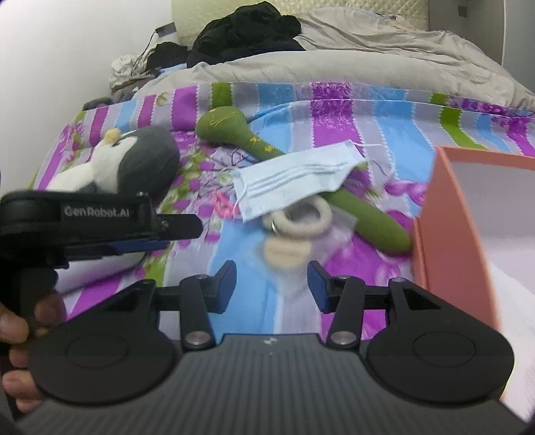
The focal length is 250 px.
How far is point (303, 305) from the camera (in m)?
0.222
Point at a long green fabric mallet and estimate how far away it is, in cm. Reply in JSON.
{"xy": [221, 124], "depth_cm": 43.3}
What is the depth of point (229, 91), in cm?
49.9
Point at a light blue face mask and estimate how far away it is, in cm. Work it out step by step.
Position in the image: (272, 184)
Opposite edges: (236, 197), (360, 154)
Size in the image = √((360 − 236)² + (197 − 154)²) = 131 px
Physical size ≈ 17.3 cm
Distance from the camera = focal length × physical size / size in the image = 250 × 17.3 / 131 = 33.0 cm
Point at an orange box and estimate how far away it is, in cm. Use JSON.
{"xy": [474, 230], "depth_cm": 10.7}
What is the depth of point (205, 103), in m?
0.510
